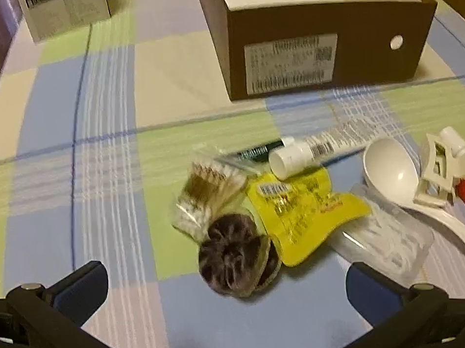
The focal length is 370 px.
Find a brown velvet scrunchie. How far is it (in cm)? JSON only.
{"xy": [240, 263], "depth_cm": 24.8}
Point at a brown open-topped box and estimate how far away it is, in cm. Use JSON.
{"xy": [303, 9], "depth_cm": 31.0}
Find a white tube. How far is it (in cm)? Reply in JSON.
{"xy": [311, 150], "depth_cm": 32.3}
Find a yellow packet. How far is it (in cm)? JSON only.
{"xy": [300, 210], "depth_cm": 28.0}
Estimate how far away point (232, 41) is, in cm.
32.8
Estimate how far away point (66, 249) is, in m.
0.295
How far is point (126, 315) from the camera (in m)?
0.260
